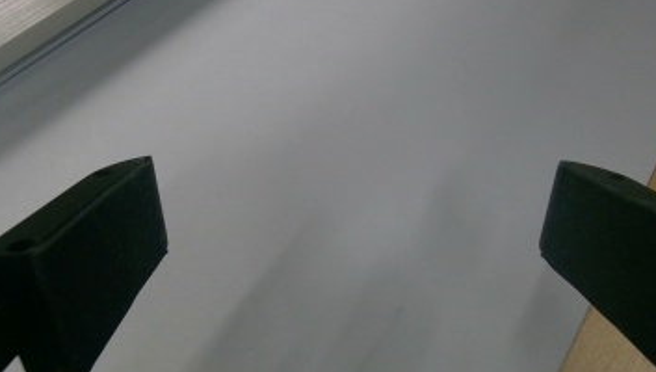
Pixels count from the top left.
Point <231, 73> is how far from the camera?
I'd say 0.184 m.
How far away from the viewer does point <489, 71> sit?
Its depth is about 0.177 m.
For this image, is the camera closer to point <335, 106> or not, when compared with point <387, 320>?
No.
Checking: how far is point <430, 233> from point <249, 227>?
That's roughly 0.063 m.
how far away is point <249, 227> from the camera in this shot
Estimated at 0.144 m.
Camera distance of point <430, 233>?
I'd estimate 0.139 m.
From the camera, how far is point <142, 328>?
Its depth is about 0.127 m.
